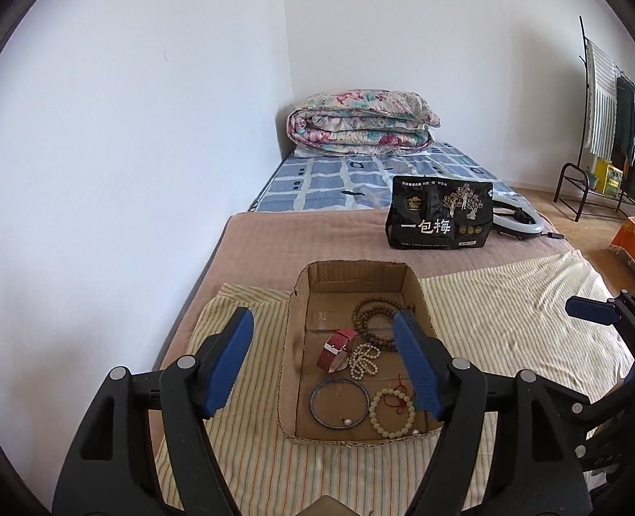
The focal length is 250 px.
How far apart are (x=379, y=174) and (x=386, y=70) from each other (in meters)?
0.94

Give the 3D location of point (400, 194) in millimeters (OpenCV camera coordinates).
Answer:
(163, -124, 463)

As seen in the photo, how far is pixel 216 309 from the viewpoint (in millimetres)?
400

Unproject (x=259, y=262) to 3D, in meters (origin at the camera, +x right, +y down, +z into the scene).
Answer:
(-0.117, 0.010, 0.502)

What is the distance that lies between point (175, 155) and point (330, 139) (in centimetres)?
84.9

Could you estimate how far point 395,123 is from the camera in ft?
3.38

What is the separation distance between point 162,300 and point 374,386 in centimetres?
35.6

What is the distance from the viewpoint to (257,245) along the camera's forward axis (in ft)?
1.80

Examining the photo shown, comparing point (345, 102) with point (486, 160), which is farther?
point (486, 160)

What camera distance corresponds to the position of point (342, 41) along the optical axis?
3.688 feet

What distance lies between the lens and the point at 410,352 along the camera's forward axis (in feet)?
0.30

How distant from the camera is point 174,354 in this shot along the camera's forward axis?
327mm

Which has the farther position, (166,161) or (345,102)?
(345,102)

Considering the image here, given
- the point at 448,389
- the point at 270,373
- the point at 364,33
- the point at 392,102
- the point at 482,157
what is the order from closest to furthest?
the point at 448,389 < the point at 270,373 < the point at 392,102 < the point at 364,33 < the point at 482,157

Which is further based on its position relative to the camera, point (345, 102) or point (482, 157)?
point (482, 157)

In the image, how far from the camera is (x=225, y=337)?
0.09 meters

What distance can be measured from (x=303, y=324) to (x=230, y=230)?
346mm

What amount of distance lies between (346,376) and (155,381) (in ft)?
0.88

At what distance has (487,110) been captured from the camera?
125.5 centimetres

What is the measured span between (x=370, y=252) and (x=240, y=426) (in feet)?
1.31

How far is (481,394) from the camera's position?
5.8 centimetres

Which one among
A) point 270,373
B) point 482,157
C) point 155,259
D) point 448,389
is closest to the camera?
point 448,389

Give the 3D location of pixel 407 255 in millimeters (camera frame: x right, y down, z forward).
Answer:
(184, -4, 493)
